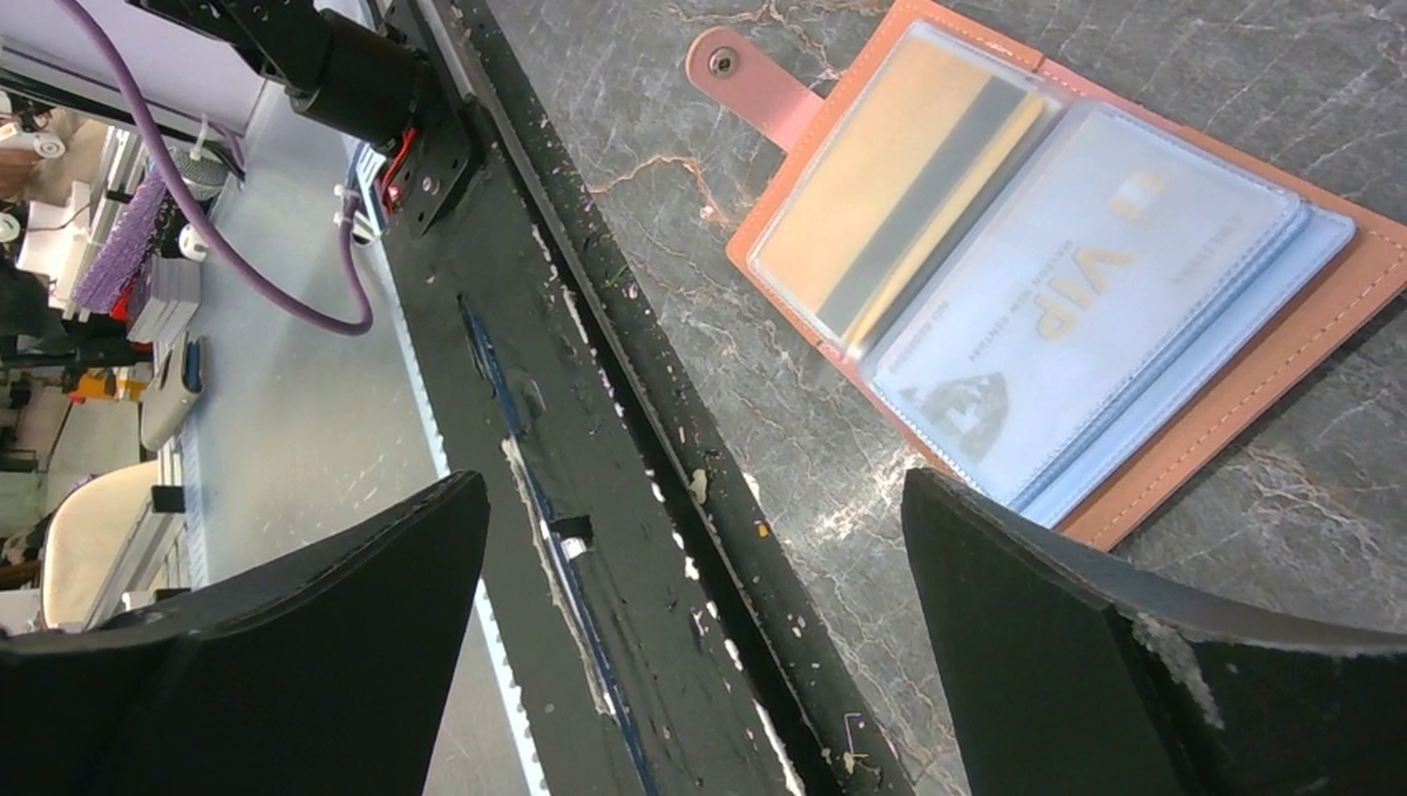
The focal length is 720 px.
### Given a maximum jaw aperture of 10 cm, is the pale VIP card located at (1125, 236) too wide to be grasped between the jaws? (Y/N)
N.

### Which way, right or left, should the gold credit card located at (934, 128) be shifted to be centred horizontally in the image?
Left.

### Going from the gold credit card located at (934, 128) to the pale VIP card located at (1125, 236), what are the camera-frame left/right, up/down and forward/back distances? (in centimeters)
3.3 cm to the right, then 4.1 cm down, then 3.9 cm back.

